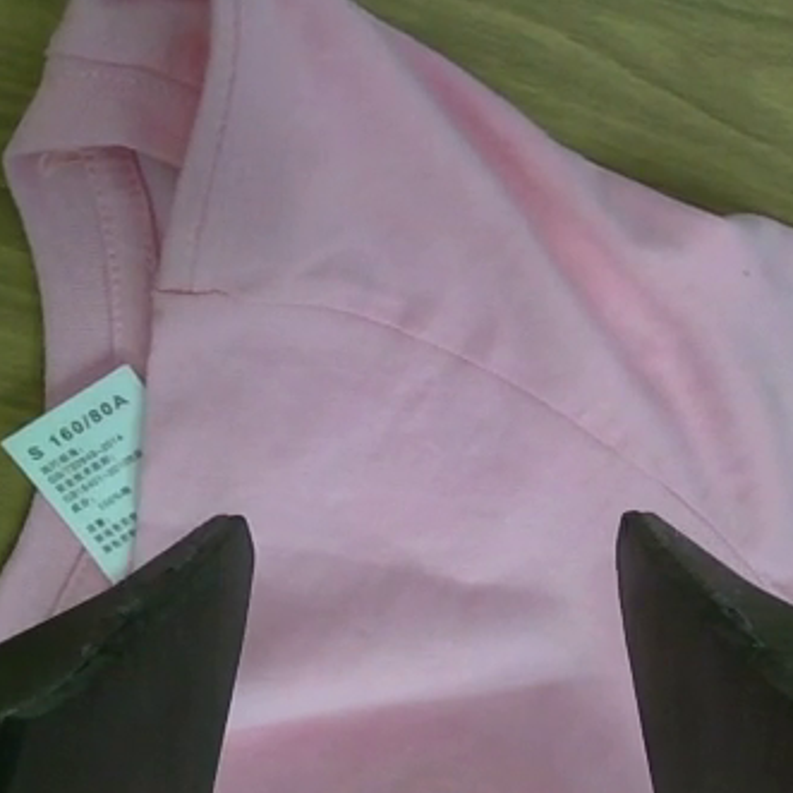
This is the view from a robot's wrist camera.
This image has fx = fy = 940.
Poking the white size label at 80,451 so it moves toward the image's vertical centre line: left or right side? left
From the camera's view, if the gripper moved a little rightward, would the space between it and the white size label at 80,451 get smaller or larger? larger
